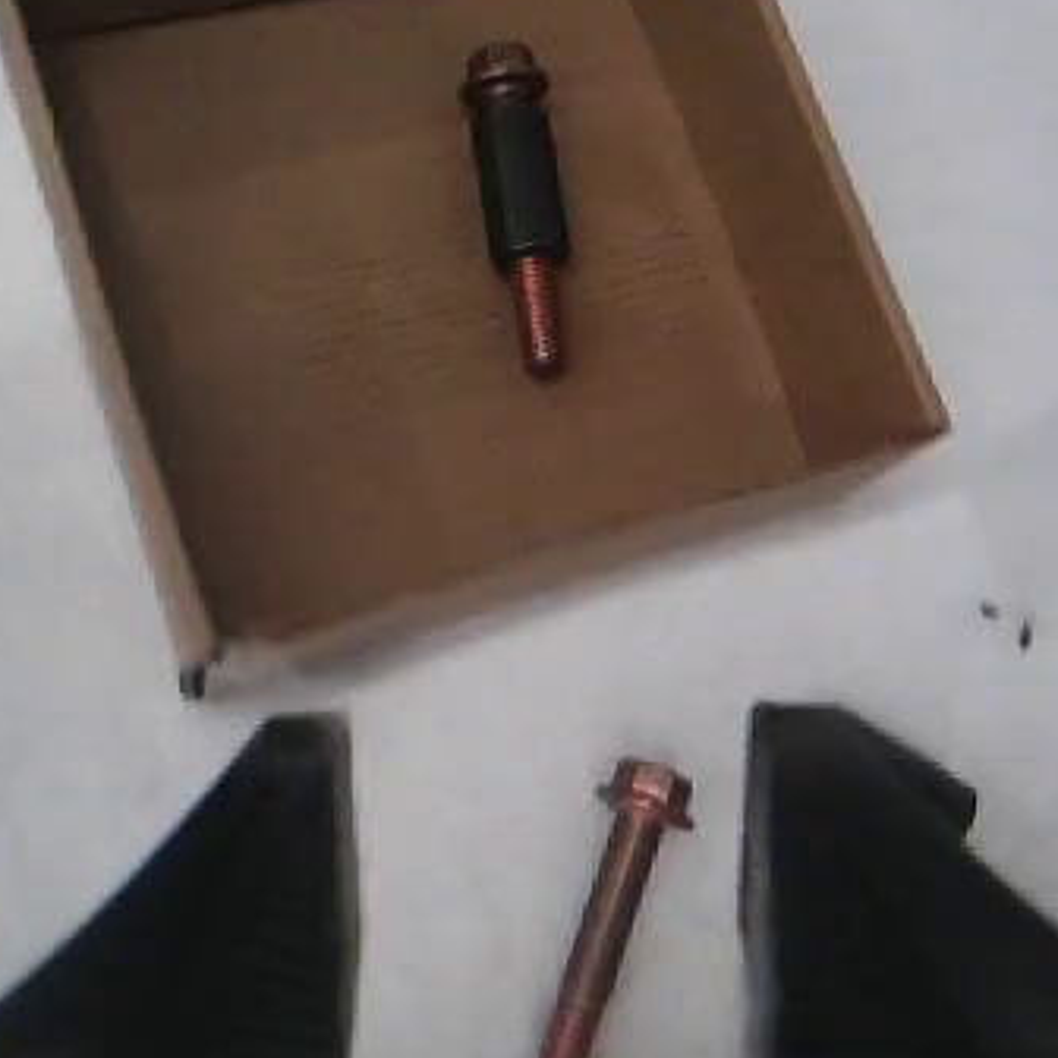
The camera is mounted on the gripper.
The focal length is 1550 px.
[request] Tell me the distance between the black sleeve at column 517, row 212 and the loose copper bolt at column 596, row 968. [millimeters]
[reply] ~153 millimeters
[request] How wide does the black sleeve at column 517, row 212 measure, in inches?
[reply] Around 0.7 inches, I'd say.
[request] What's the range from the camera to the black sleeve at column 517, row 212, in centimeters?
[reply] 33.4 centimeters.
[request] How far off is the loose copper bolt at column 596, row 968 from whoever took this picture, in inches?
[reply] Depth: 11.6 inches.
